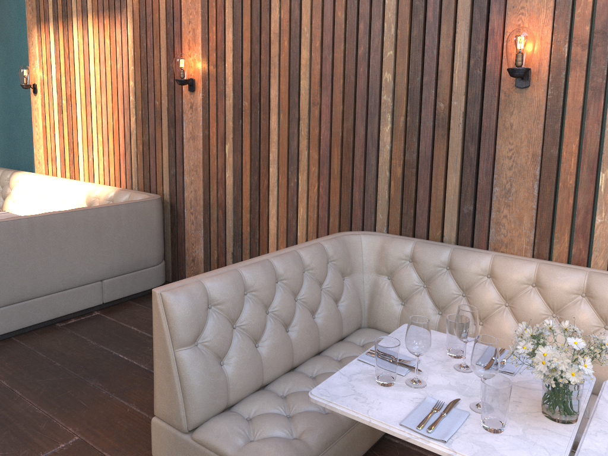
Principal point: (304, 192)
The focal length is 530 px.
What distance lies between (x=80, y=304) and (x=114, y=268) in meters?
0.38

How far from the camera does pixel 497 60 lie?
298 centimetres

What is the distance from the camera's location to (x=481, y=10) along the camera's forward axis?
301 centimetres

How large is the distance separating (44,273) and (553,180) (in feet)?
11.5

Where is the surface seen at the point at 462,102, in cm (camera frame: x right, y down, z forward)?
(95, -54, 313)

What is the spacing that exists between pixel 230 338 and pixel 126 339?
167cm

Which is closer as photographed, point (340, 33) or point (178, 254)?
point (340, 33)

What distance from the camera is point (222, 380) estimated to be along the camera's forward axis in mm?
2360

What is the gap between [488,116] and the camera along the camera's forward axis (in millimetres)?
3051

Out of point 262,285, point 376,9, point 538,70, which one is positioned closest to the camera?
point 262,285

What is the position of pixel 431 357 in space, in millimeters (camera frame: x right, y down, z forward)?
(513, 660, 2106)

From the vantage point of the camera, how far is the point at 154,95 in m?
4.87

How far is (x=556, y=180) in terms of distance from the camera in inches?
114

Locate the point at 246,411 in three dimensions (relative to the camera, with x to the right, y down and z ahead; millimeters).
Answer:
(-260, 995, 2386)

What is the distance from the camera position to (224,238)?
450cm

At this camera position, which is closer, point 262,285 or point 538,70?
point 262,285

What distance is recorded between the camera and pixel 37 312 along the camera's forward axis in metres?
3.86

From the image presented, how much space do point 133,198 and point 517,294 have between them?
346cm

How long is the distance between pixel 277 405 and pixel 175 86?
3.14m

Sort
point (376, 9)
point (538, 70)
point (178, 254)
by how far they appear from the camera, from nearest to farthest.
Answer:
point (538, 70) → point (376, 9) → point (178, 254)

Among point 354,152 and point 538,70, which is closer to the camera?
point 538,70

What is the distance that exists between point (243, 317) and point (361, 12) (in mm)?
2131

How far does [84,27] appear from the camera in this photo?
542 centimetres
